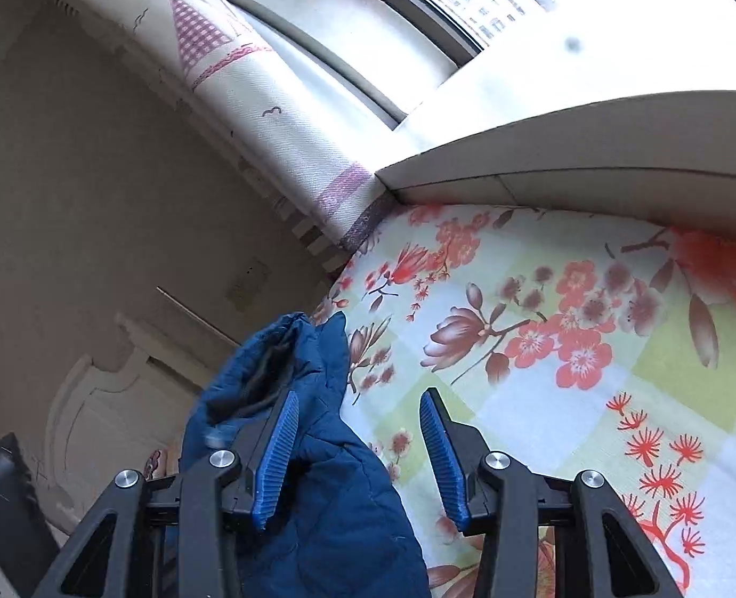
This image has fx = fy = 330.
**How far is pixel (483, 305) from where the picture was taken (cm)?**
19.4

**Which sits in front relative to the camera, pixel (176, 152) or pixel (227, 80)?**
pixel (227, 80)

**Looking at this photo, what's the depth of pixel (277, 198) (cm)?**
72.1

